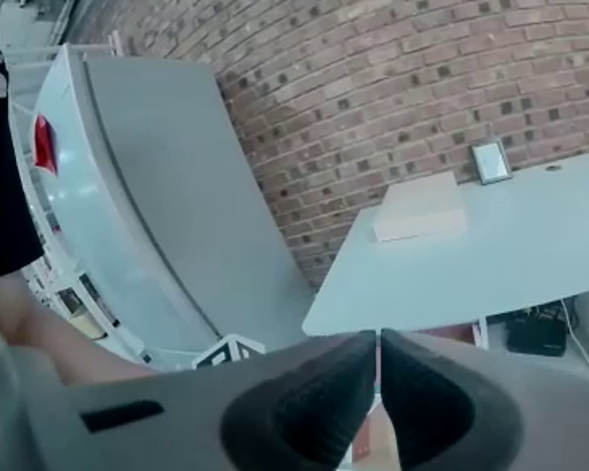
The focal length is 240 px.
measured depth of pixel <273, 83>:
32.8 inches
camera depth of pixel <221, 208>:
31.9 inches
more distant: pixel <391, 323> or pixel <226, 234>:
Pixel <226, 234>
more remote of pixel <576, 75> and pixel <531, 287>:
Pixel <576, 75>
pixel <465, 37> depth estimate:
19.2 inches
Euclidean distance pixel <221, 208> to pixel <391, 323>:
24.4 inches
